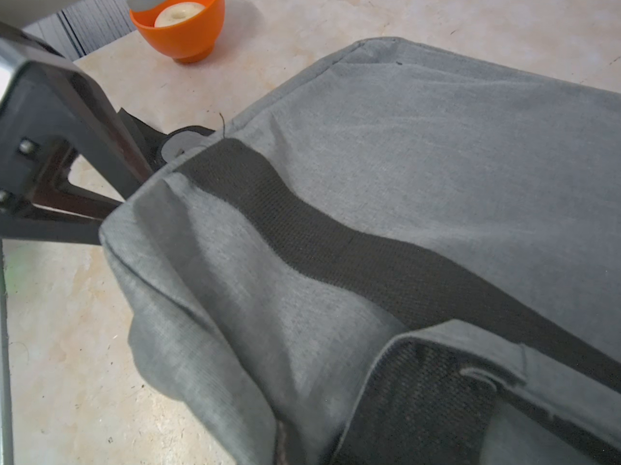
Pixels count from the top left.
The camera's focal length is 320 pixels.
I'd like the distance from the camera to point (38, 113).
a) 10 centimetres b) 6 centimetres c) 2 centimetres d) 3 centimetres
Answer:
a
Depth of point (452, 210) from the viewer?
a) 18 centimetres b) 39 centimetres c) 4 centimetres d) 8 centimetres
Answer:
a
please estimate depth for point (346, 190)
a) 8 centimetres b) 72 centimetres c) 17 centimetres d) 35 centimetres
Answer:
c
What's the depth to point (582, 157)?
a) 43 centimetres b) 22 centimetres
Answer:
b
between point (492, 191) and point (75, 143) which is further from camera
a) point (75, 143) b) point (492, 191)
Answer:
b
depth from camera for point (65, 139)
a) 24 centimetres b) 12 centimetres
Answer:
b
